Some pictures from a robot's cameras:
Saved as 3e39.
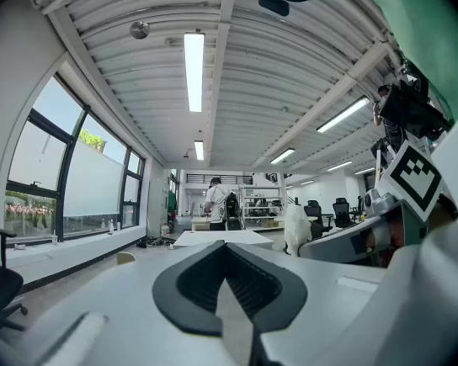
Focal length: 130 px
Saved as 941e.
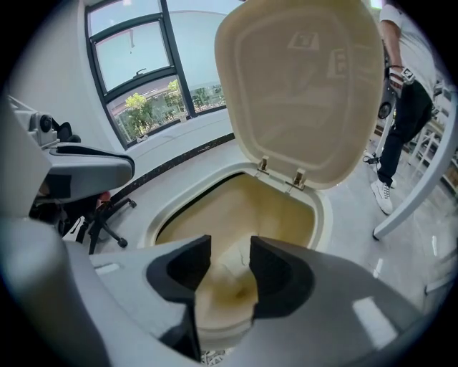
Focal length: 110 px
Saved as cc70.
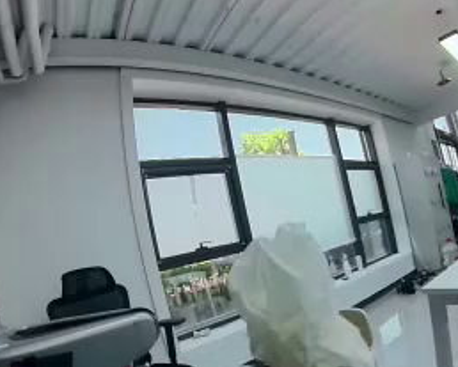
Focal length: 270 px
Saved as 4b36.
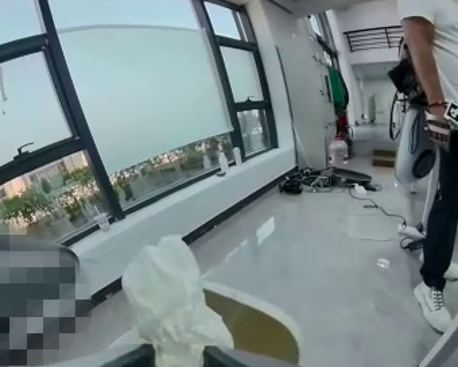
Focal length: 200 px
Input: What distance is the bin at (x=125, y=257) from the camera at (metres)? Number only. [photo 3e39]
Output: 0.80
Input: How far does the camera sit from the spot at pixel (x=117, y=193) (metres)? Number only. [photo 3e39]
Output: 2.45
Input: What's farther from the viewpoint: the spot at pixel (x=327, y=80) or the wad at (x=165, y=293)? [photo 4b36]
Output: spot at pixel (x=327, y=80)
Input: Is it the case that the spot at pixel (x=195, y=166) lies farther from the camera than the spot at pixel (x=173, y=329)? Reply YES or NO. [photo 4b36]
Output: YES.
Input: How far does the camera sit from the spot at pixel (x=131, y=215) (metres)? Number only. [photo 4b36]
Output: 1.49
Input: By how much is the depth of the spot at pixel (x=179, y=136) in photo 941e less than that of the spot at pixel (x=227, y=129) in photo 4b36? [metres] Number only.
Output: 1.47
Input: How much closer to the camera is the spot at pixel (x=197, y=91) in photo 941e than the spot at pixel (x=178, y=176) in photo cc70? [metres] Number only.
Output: 1.42
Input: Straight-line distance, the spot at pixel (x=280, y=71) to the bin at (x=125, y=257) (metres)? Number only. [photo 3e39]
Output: 2.84
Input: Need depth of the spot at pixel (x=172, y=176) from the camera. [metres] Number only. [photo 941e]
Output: 1.04
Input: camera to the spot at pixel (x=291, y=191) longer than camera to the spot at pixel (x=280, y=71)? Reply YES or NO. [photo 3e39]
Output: YES.
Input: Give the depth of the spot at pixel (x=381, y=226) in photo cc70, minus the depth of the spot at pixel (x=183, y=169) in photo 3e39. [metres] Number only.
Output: -1.35
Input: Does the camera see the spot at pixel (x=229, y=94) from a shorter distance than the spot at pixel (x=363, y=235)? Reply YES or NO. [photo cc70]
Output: YES.
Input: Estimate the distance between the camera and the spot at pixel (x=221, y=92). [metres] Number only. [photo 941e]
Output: 1.31
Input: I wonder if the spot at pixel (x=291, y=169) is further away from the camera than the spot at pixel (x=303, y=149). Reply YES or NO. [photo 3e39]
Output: YES.
